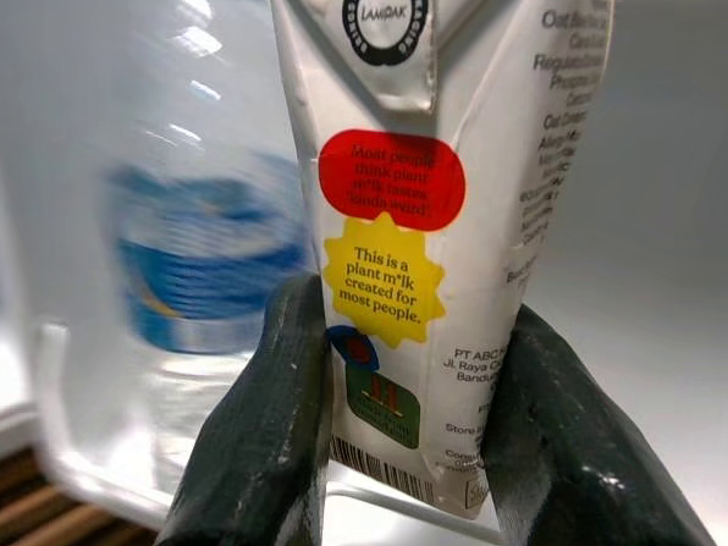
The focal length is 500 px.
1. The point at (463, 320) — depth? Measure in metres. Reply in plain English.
The point at (463, 320) sits 0.062 meters from the camera.
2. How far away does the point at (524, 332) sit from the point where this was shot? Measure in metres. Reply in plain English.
From the lens, the point at (524, 332) is about 0.070 meters away.
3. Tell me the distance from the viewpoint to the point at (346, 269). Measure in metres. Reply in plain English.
The point at (346, 269) appears at a camera distance of 0.066 meters.
